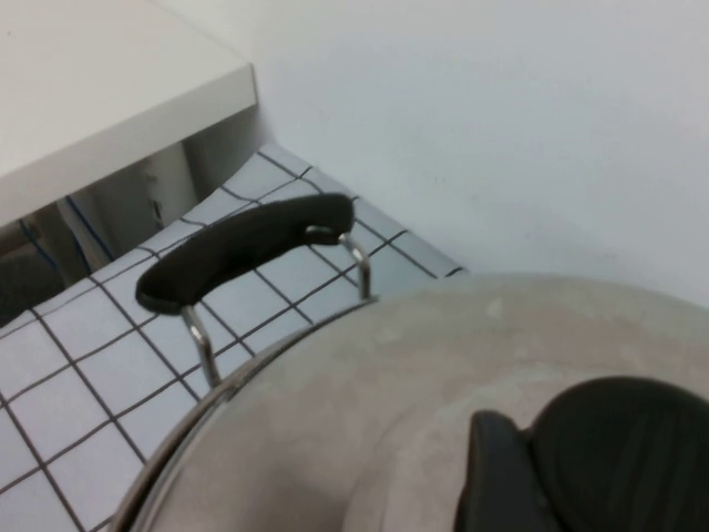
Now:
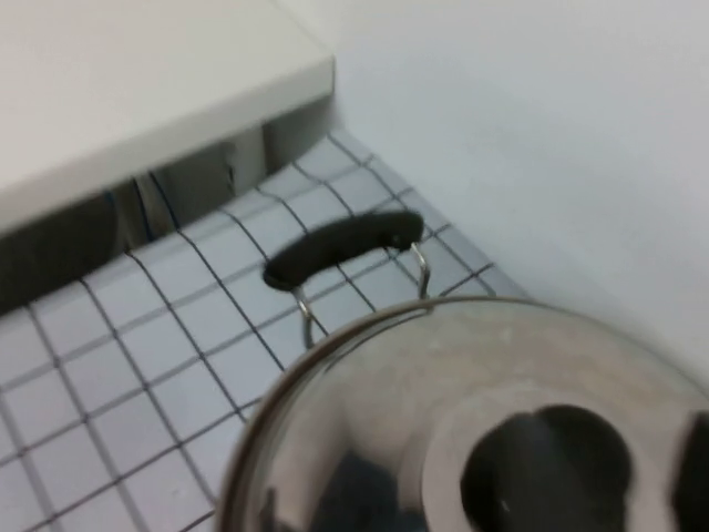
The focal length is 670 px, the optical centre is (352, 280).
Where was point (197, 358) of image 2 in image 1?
[107, 421]
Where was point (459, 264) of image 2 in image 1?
[421, 271]
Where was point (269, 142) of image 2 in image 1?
[197, 170]
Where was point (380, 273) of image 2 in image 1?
[329, 292]
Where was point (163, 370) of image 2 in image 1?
[65, 441]
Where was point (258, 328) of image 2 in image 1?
[184, 375]
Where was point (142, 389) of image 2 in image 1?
[38, 467]
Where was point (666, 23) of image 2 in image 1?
out of view
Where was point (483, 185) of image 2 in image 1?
[435, 179]
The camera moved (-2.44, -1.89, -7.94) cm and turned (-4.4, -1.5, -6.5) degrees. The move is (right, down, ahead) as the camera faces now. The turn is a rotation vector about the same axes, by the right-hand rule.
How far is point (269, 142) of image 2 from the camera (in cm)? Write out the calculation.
Same point in image 1: (197, 170)
Lens distortion: small
Without the rotation = (197, 170) rotated by (4.4, 1.5, 6.5) degrees = (229, 101)
Parallax in y = 101 - 142 = -41 px
Pixels from centre = 101 - 280 = -179 px
Depth = (focal length * move down - pixels from centre * move ahead) / parallax = (670 * (-1.89) - (-179) * (-7.94)) / (-41) = (-1266.3 - 1421.26) / (-41) = -2687.56 / (-41) = 65.6 cm
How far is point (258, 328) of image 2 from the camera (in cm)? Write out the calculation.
Same point in image 1: (184, 375)
Lens distortion: small
Without the rotation = (184, 375) rotated by (4.4, 1.5, 6.5) degrees = (197, 304)
Parallax in x = 197 - 258 = -61 px
Pixels from centre = 197 - 352 = -155 px
Depth = (focal length * move right - pixels from centre * move ahead) / parallax = (670 * (-2.44) - (-155) * (-7.94)) / (-61) = (-1634.8 - 1230.7) / (-61) = -2865.5 / (-61) = 47.0 cm
